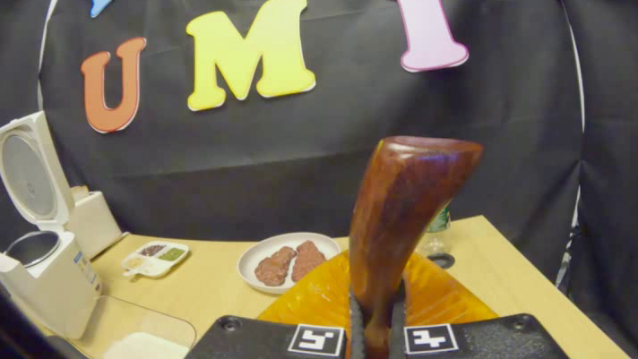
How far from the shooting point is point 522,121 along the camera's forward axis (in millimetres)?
588

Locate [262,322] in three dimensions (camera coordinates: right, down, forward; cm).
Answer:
(-2.0, 5.2, 8.0)

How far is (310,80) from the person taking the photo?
647 millimetres

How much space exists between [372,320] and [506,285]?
14.33 inches

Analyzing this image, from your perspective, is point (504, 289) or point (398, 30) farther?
point (398, 30)

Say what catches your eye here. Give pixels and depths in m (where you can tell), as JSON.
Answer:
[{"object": "rice cooker", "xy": [36, 265]}, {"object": "wooden spoon", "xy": [399, 210], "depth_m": 0.074}, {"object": "plate", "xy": [288, 241], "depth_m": 0.600}, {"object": "rice container", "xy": [143, 349]}]

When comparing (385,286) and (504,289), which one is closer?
(385,286)

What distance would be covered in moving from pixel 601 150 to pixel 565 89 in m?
0.23

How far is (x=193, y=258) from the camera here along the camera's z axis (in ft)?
1.98

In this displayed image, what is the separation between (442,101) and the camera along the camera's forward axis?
0.61 m

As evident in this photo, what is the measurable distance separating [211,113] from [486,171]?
0.73 metres

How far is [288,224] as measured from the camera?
0.75 meters

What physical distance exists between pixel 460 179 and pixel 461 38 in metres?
0.69

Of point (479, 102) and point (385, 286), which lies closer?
point (385, 286)

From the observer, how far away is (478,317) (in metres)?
0.08

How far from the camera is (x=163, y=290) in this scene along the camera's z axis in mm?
468

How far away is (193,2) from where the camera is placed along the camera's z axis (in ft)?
2.01

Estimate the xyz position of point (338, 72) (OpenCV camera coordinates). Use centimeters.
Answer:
(4.0, -28.4, 63.3)
